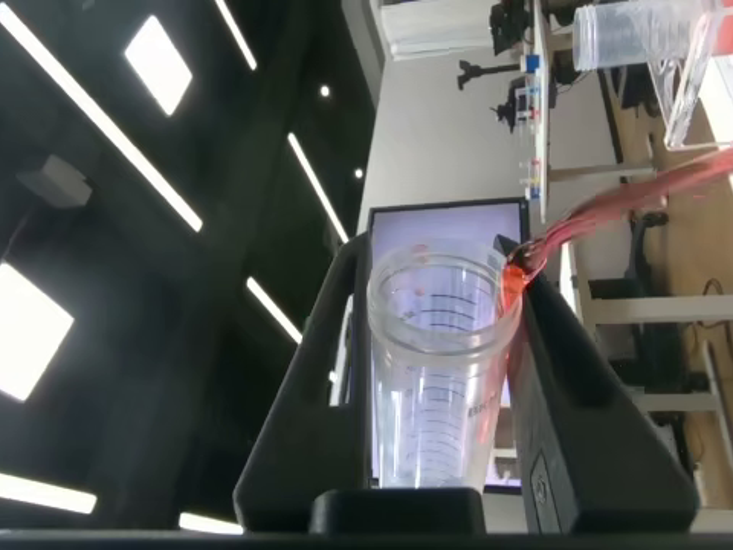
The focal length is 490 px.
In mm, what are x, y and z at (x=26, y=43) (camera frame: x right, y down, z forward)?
(-2158, -1473, 3221)

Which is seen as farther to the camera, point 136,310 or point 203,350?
point 203,350

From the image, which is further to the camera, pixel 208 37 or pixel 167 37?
pixel 208 37

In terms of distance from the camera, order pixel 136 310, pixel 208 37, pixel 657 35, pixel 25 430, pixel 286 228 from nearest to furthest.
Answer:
pixel 657 35 < pixel 25 430 < pixel 136 310 < pixel 208 37 < pixel 286 228

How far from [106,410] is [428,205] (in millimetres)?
2671

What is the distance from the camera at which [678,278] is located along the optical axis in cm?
261.5

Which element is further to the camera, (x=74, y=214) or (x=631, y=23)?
(x=74, y=214)

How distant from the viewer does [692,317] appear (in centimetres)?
142.6

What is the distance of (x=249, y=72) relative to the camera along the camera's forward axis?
4.781 metres

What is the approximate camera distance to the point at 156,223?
12.789 feet

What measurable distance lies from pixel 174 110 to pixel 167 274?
4.432 feet

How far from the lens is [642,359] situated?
274.2 centimetres

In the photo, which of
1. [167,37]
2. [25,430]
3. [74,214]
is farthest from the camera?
[167,37]

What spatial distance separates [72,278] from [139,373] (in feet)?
2.695

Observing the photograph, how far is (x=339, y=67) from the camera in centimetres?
573.3

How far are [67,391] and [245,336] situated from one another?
149.5cm

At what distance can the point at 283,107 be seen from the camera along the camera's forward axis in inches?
200.48

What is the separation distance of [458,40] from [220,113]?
222.6 cm

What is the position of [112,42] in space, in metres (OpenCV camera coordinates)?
(-1.879, -1.727, 3.721)

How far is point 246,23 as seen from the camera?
188.65 inches

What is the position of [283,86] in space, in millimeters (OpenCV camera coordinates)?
(-848, -1942, 5113)

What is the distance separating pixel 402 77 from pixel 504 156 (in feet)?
4.571

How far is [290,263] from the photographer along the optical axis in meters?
5.016
